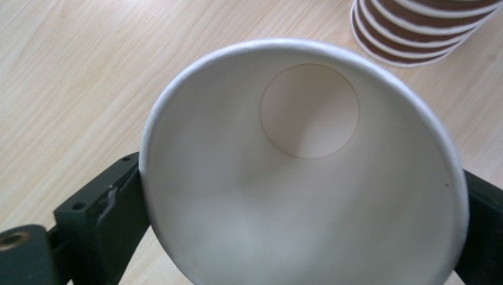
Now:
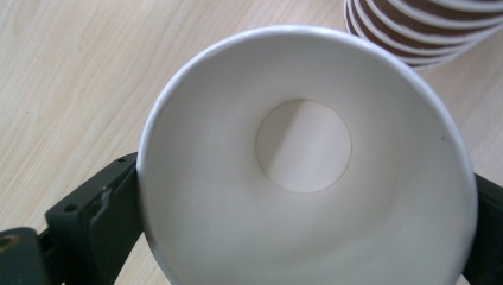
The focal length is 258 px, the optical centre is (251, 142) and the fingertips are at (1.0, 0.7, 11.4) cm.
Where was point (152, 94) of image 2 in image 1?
[177, 72]
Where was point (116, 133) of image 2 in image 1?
[140, 104]
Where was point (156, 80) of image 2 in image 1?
[183, 61]
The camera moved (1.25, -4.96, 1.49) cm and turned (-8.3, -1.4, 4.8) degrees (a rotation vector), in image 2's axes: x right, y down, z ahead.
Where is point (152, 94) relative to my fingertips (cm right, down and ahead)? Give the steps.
In image 1: (177, 72)
Lens distortion: small
With the camera's turn undone = (177, 72) rotated by (8.3, 1.4, -4.8) degrees = (173, 37)
Parallax in y = 37 - 94 = -57 px
Pixels from centre = 37 - 142 = -105 px
Depth = (focal length * move down - pixels from centre * move ahead) / parallax = (258 * (-4.96) - (-105) * 1.49) / (-57) = (-1279.68 - (-156.45)) / (-57) = -1123.23 / (-57) = 19.7 cm
Right of the camera = (x - centre x) * depth / focal length = (152 - 251) * 19.7 / 258 = -7.6 cm
Down from the camera = (y - centre y) * depth / focal length = (94 - 142) * 19.7 / 258 = -3.7 cm
From the fingertips = (right, down, depth) - fingertips = (-7.6, -3.7, 19.7) - (1.0, 0.7, 11.4) = (-8.6, -4.4, 8.3) cm
Between the fingers? no
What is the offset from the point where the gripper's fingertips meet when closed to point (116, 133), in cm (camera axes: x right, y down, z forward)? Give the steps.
In image 1: (140, 104)
Lens distortion: small
With the camera's turn undone = (140, 104) rotated by (8.3, 1.4, -4.8) degrees = (140, 75)
Parallax in y = 75 - 133 = -58 px
Pixels from centre = 75 - 142 = -67 px
Depth = (focal length * move down - pixels from centre * move ahead) / parallax = (258 * (-4.96) - (-67) * 1.49) / (-58) = (-1279.68 - (-99.83)) / (-58) = -1179.85 / (-58) = 20.3 cm
Right of the camera = (x - centre x) * depth / focal length = (116 - 251) * 20.3 / 258 = -10.6 cm
Down from the camera = (y - centre y) * depth / focal length = (133 - 142) * 20.3 / 258 = -0.7 cm
From the fingertips = (right, down, depth) - fingertips = (-10.6, -0.7, 20.3) - (1.0, 0.7, 11.4) = (-11.6, -1.4, 8.9) cm
Between the fingers? no
